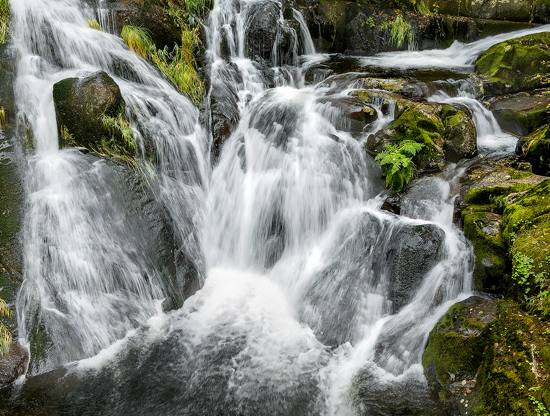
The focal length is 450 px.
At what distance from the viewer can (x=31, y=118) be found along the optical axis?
21.2 feet

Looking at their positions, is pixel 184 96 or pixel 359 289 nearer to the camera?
pixel 359 289

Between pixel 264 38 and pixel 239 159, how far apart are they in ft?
11.1

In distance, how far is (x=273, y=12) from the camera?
9.64 metres

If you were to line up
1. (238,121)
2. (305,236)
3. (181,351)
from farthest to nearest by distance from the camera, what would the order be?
(238,121), (305,236), (181,351)

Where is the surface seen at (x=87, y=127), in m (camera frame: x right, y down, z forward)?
(-2.71, -1.18, 6.36)

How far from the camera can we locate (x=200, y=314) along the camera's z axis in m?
6.21

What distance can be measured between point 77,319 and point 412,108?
5.90 m

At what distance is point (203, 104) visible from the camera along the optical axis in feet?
26.7

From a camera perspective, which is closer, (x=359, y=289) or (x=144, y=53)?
(x=359, y=289)

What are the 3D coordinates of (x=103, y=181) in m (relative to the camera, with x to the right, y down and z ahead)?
(-2.42, -0.40, 6.28)

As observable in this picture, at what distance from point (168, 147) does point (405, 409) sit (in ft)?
16.0

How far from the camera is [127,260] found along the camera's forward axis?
612 centimetres

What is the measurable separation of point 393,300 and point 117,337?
3.50 metres

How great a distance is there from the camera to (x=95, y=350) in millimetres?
5556

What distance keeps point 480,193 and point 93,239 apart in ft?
17.5

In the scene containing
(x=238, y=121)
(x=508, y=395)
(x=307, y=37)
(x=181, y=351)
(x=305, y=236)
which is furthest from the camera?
(x=307, y=37)

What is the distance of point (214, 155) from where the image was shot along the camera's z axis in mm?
7821

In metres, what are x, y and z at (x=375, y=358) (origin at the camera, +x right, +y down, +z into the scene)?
(1.18, 1.74, 5.45)

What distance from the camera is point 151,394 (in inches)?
197

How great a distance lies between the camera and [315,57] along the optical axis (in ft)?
33.7

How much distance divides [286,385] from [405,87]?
5998 millimetres

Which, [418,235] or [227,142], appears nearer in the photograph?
[418,235]
